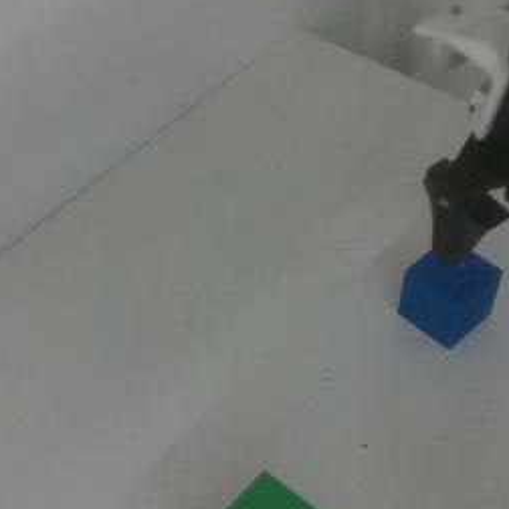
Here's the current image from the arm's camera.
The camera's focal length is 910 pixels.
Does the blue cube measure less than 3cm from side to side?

nope

